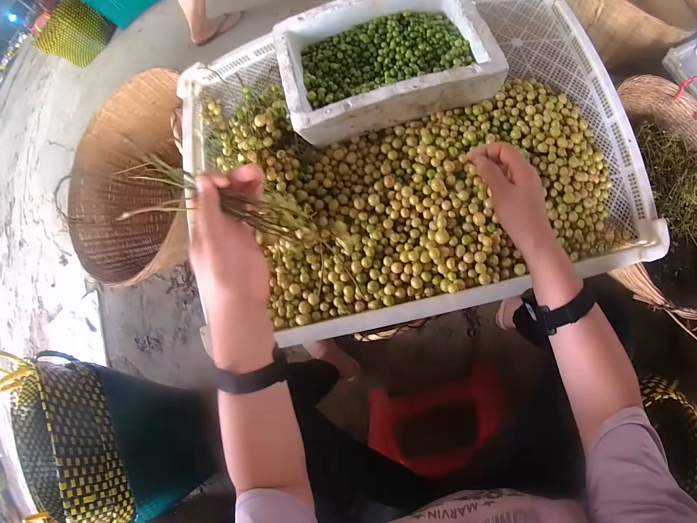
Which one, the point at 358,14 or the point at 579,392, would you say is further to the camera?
the point at 358,14

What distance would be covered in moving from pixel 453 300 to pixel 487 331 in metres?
0.523

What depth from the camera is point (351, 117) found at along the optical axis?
427mm

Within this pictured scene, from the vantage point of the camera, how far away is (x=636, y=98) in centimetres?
51.1

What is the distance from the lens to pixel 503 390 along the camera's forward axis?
84.2 centimetres

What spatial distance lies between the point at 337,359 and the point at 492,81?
2.518 feet

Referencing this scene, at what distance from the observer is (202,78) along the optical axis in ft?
1.876

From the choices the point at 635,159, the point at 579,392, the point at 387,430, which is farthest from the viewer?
the point at 387,430

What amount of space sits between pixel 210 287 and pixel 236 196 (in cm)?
9.5

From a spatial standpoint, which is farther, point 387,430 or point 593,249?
point 387,430

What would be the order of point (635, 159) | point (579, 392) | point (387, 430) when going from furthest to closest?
point (387, 430) > point (635, 159) > point (579, 392)

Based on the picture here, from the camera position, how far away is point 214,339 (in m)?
0.264

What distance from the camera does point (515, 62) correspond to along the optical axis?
1.477ft

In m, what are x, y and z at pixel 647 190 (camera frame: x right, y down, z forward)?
(0.488, -0.131, 0.356)

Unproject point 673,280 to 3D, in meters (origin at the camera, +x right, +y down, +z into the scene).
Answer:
(0.752, 0.030, 0.466)

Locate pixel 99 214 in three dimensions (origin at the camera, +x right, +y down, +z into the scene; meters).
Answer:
(-0.885, -0.175, 0.881)

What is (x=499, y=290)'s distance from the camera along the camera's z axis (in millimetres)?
417

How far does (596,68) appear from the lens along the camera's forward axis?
1.225 feet

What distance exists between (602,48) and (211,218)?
51.33 inches

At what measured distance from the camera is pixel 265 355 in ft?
0.923

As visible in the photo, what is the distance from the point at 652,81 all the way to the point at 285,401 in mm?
1018

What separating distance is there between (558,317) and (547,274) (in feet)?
0.163

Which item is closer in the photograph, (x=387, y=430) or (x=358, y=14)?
(x=358, y=14)
